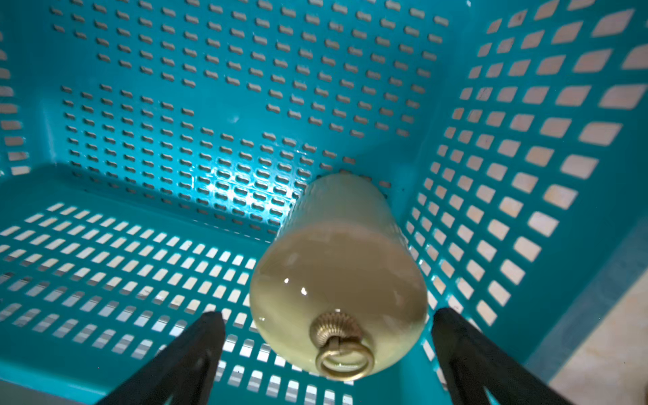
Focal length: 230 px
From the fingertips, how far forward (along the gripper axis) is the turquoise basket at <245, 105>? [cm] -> 11.2 cm
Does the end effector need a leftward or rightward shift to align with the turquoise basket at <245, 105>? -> left
